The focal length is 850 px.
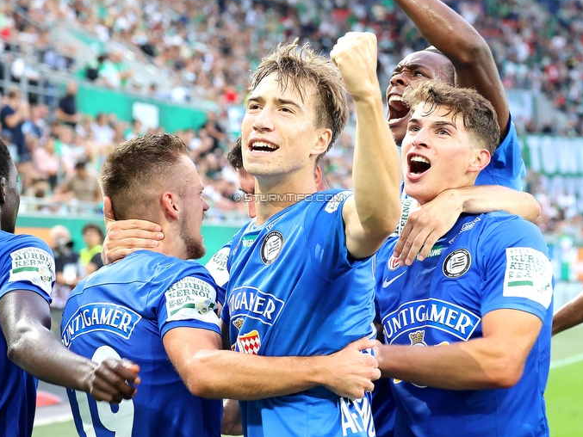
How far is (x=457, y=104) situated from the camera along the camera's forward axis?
344 centimetres

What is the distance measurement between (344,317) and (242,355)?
0.37m

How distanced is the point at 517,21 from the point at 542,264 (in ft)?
112

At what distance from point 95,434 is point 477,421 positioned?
4.56 feet

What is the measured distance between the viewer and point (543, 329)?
338 centimetres

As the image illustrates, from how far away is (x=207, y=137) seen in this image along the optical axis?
686 inches

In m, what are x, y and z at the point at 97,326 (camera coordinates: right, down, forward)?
(-0.67, 0.37, 2.94)

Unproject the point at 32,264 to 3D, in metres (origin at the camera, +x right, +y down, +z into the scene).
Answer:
(-0.98, 0.17, 3.19)

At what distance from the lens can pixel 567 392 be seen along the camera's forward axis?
39.6ft

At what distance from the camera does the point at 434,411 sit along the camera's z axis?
3225mm

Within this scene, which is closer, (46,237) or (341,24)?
(46,237)

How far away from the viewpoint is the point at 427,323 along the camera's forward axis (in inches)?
128

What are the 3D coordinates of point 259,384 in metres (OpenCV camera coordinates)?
(-0.10, 0.52, 2.66)

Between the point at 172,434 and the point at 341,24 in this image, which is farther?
the point at 341,24

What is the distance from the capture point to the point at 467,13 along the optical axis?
33.9 m

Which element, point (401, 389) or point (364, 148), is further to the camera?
point (401, 389)

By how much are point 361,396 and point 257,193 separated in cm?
84

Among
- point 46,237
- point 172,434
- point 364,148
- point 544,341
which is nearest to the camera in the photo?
point 364,148

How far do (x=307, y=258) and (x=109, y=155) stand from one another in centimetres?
95

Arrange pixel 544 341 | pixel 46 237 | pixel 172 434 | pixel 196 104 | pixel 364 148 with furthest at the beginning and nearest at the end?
pixel 196 104
pixel 46 237
pixel 544 341
pixel 172 434
pixel 364 148

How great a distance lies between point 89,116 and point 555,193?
20.2 meters

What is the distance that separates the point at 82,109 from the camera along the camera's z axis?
594 inches

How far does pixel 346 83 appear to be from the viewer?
2468mm
